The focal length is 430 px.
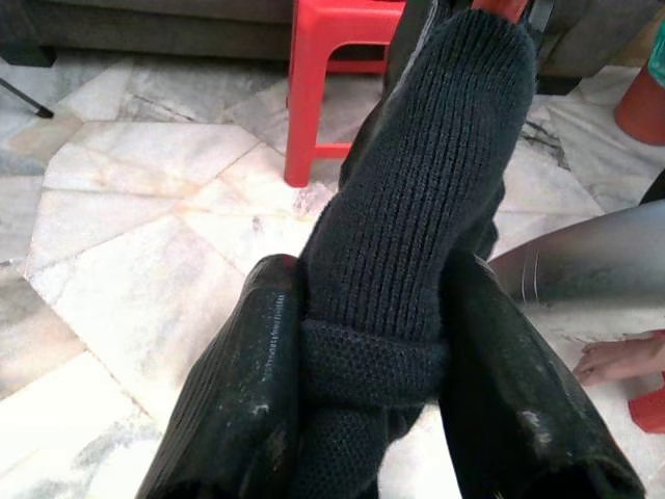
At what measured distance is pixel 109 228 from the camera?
3.141 feet

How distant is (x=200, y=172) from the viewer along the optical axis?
105.6 centimetres

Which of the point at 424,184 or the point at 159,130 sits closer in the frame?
the point at 424,184

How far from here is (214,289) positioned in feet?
2.974

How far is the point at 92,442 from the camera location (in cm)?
74.5

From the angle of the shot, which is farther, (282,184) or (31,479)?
(282,184)

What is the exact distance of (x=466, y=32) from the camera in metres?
0.076

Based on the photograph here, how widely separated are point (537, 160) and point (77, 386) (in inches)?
48.95

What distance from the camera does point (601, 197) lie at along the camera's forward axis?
3.716 ft

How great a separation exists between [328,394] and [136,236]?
994 millimetres

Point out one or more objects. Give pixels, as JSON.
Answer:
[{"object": "red stool", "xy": [343, 62]}]

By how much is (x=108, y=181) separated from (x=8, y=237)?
0.794 feet

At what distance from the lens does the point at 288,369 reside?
0.206 ft

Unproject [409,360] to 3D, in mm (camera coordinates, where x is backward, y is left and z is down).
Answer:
(-67, -12, 18)

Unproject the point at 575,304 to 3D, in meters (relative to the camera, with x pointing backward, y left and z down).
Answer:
(-0.287, -0.165, 0.039)

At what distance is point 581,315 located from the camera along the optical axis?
11.29 inches

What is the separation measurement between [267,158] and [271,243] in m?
0.258

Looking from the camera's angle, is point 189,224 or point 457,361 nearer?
point 457,361
